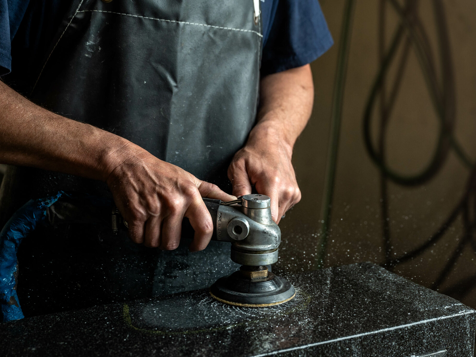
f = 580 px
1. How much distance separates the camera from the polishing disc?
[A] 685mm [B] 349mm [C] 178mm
[A] 685mm
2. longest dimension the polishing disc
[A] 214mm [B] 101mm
[B] 101mm
